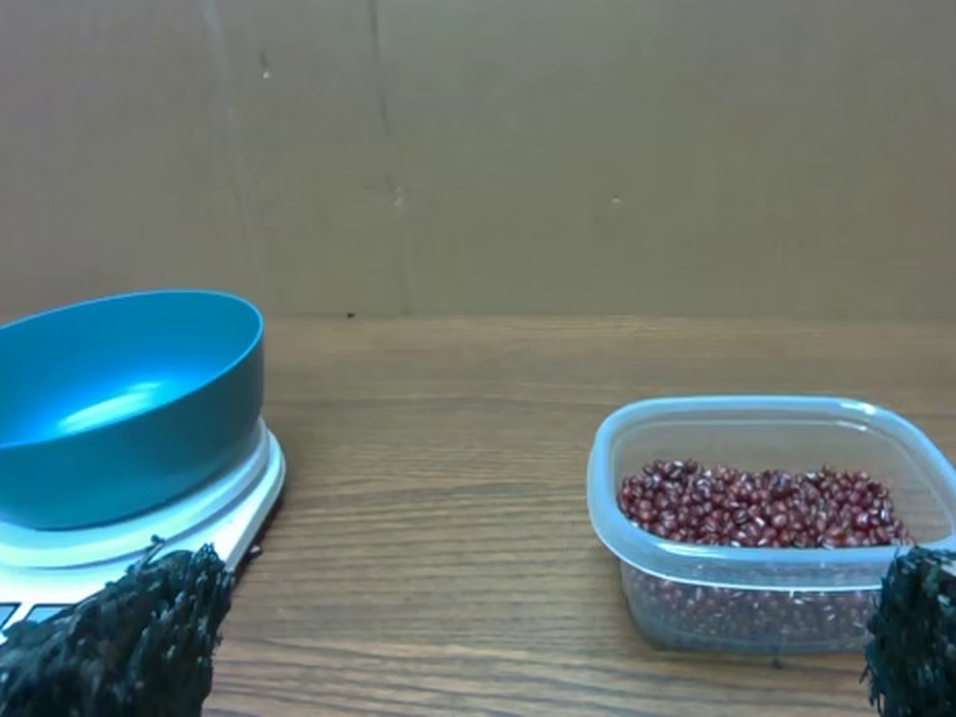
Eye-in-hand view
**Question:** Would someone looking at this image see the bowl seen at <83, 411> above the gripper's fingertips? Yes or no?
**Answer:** Yes.

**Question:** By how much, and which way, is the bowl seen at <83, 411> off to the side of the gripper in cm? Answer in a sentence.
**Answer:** To line the gripper up with the bowl seen at <83, 411>, it needs to move 29.0cm to the left.

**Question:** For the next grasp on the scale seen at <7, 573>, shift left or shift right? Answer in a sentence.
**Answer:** With the gripper as reference, the scale seen at <7, 573> sits to the left.

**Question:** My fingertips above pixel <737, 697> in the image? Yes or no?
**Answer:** Yes.

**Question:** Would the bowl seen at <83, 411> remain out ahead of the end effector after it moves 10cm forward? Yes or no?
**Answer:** yes

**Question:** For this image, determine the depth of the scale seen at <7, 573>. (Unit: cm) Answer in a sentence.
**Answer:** The estimated depth of the scale seen at <7, 573> from the camera is 31.7cm.

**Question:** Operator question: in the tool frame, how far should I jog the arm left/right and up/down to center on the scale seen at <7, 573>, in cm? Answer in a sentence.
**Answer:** The in-plane displacement from the gripper axis to the scale seen at <7, 573> amounts to 26.4cm to the left and 16.1cm down.

